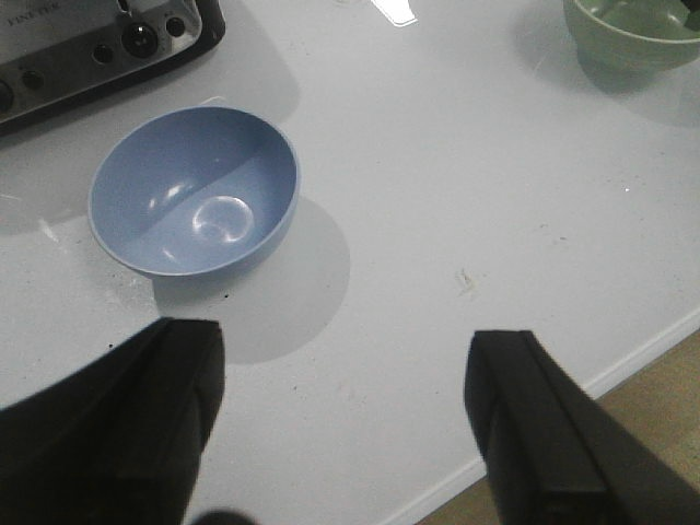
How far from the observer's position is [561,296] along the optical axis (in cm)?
35.3

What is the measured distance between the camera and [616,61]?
0.43 meters

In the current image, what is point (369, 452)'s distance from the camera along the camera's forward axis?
12.23 inches

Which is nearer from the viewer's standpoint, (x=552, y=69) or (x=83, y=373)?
(x=83, y=373)

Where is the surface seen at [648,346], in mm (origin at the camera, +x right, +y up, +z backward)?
(184, -67, -335)

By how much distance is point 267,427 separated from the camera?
320mm

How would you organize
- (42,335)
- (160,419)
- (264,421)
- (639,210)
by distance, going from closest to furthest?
1. (160,419)
2. (264,421)
3. (42,335)
4. (639,210)

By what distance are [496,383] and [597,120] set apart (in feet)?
1.30

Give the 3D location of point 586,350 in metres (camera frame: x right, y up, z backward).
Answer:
(0.146, -0.070, -0.335)

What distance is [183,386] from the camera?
9.0 centimetres

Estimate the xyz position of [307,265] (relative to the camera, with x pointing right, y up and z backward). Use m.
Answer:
(-0.030, -0.019, -0.377)

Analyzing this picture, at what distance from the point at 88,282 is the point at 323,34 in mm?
302

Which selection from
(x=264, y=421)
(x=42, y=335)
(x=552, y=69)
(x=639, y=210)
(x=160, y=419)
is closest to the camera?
(x=160, y=419)

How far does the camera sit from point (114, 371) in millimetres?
88

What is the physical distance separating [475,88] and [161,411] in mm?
427

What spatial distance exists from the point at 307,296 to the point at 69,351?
158 millimetres

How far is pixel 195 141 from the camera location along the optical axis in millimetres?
392

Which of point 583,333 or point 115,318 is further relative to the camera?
point 115,318

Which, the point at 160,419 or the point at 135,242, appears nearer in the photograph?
the point at 160,419

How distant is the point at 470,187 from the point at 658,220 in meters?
0.13

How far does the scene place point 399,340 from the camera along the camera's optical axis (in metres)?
0.34

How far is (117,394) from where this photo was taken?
8.4 centimetres
